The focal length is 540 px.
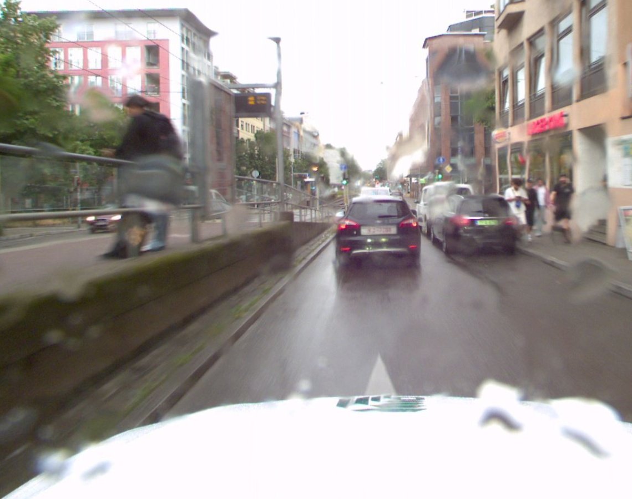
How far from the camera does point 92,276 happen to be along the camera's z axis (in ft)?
13.7

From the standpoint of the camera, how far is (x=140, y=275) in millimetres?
4783

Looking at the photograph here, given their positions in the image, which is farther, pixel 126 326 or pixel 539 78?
pixel 539 78

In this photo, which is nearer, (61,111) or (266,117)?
(266,117)

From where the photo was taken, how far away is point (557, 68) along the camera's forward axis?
15.4 m

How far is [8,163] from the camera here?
114ft

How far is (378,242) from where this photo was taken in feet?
34.7

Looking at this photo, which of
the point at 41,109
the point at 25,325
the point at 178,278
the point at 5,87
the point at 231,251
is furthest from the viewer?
the point at 41,109

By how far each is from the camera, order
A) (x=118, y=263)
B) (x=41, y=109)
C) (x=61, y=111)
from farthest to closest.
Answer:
(x=61, y=111)
(x=41, y=109)
(x=118, y=263)

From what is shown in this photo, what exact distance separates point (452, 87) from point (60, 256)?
186 ft

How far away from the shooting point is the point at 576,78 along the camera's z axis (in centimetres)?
1365

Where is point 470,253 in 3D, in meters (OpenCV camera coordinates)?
(3.79, 0.08, 12.79)

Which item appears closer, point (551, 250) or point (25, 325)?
point (25, 325)

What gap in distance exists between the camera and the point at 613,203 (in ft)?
38.8

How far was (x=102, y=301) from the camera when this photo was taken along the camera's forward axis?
4197 mm

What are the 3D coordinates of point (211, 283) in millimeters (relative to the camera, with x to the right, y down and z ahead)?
(-1280, 391, 7129)

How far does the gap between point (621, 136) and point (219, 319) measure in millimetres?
9793

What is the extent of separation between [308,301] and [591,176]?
1012cm

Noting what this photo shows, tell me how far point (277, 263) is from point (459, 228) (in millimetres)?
4377

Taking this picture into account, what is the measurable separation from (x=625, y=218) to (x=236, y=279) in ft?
24.1

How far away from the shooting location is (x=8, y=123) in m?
23.1

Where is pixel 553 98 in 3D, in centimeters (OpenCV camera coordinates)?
(760, -473, 1601)

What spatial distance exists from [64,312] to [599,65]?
43.1 feet
